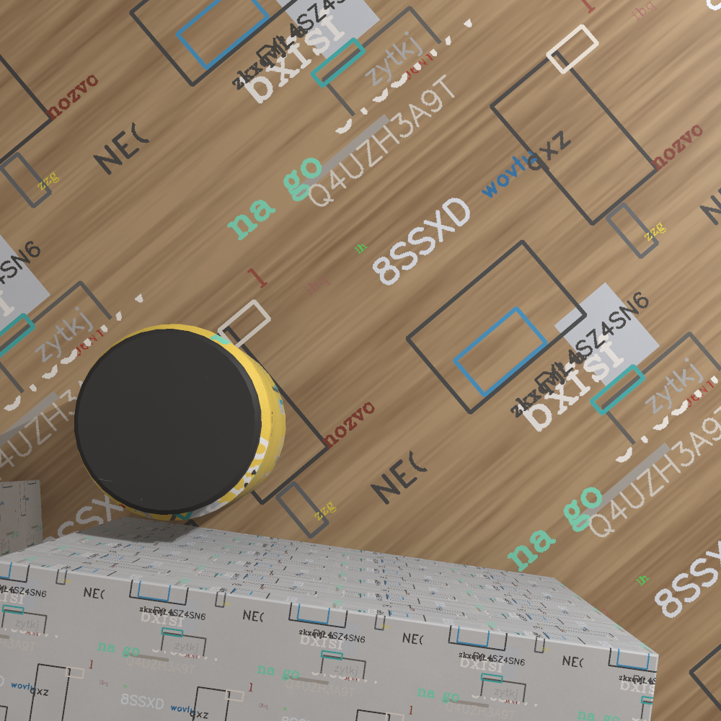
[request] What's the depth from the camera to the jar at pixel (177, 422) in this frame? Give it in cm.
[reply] 62.3cm
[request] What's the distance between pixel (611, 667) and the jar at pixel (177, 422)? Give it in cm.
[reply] 22.1cm
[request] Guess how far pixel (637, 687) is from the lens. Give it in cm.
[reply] 49.2cm
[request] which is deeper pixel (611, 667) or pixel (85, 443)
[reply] Pixel (85, 443)
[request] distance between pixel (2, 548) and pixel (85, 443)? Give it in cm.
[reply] 9.4cm
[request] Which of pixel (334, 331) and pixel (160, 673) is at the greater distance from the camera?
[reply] Pixel (334, 331)
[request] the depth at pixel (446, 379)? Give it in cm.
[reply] 77.4cm
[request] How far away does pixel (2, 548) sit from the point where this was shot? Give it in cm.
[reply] 68.3cm
